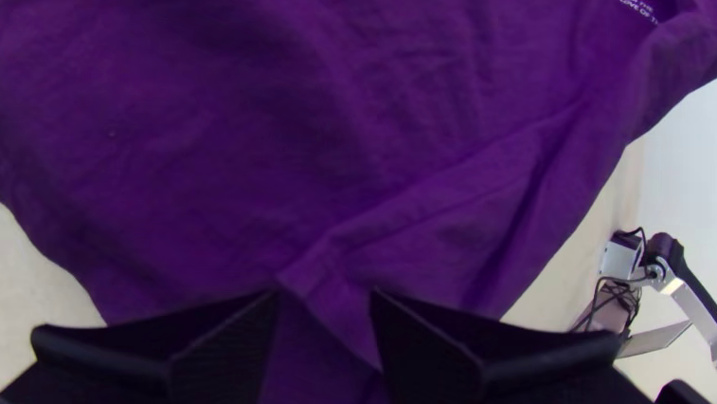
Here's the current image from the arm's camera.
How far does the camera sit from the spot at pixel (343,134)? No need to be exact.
~5 inches
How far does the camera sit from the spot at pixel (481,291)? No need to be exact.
~6 inches
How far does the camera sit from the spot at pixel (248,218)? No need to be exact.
~5 inches
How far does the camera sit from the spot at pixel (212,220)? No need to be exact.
~4 inches
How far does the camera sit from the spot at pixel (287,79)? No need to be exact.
~4 inches
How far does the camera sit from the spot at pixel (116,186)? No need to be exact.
~3 inches
